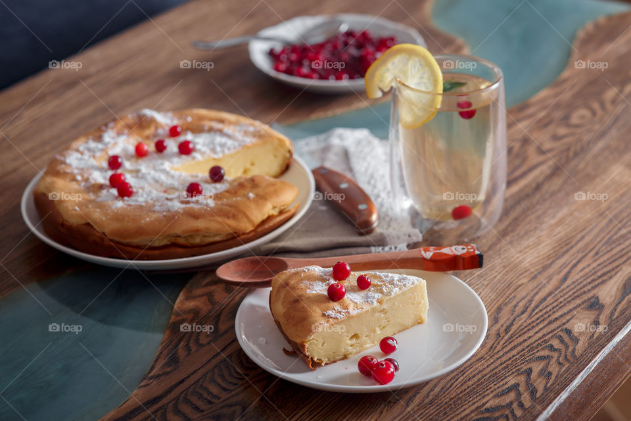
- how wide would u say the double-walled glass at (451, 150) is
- It's about 95 mm across.
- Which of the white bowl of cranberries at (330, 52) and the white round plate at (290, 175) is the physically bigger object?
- The white round plate is the larger one.
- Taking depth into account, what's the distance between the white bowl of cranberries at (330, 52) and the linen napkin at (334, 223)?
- roughly 283 mm
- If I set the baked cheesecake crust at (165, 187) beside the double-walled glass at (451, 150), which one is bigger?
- The bigger one is the baked cheesecake crust.
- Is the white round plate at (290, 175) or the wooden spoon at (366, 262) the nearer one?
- The wooden spoon is closer to the camera.
